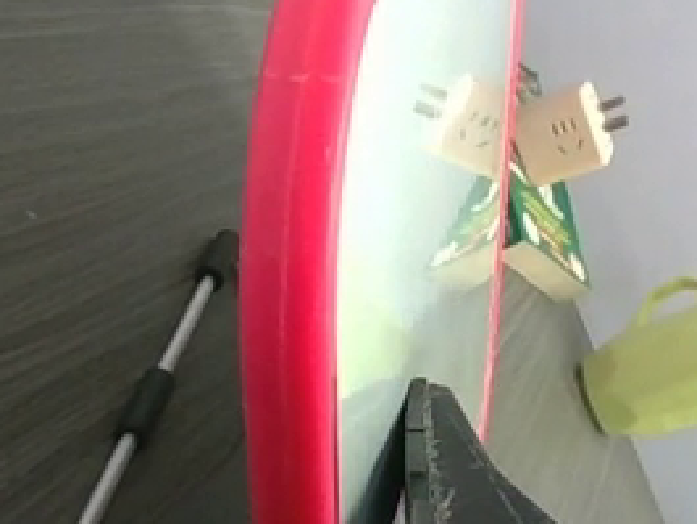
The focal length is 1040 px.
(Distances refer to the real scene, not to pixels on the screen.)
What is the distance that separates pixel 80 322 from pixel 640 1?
63.7 cm

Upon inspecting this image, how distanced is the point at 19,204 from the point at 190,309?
2.85 inches

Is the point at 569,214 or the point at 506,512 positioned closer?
the point at 506,512

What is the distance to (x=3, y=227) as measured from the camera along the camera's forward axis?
11.02 inches

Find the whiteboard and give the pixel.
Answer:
(440, 140)

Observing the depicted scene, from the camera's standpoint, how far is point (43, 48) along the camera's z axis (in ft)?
1.062

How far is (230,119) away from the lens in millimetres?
417

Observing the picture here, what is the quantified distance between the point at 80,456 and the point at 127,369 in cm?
3.7

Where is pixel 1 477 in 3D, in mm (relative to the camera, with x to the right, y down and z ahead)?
(-83, 52, 248)

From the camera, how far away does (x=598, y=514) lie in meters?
0.677

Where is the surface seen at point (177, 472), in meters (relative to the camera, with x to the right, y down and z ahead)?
(-0.050, 0.062, 0.306)

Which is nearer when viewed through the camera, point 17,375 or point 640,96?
point 17,375

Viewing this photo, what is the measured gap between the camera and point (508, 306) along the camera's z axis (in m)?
0.660

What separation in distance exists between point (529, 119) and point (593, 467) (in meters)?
0.244

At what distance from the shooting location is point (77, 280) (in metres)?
0.299

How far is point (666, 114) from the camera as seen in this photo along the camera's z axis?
815 millimetres

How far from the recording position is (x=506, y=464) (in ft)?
1.815

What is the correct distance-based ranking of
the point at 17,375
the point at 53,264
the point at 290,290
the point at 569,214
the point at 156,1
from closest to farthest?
1. the point at 290,290
2. the point at 17,375
3. the point at 53,264
4. the point at 156,1
5. the point at 569,214
